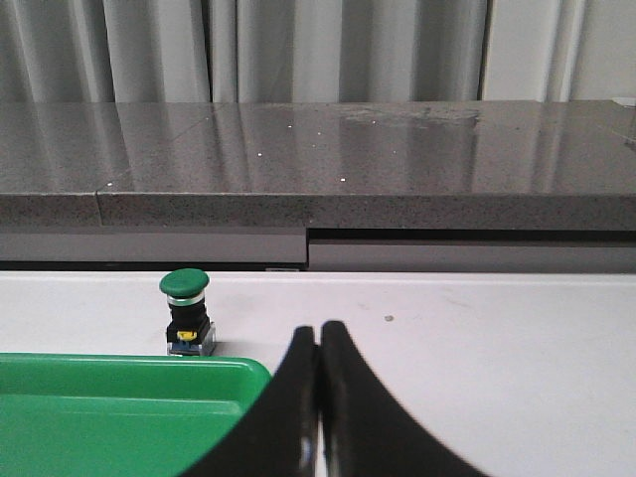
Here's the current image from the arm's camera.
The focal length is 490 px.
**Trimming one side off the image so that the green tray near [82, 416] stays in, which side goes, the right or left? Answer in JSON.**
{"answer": "right"}

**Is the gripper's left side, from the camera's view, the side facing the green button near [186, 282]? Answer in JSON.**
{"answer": "yes"}

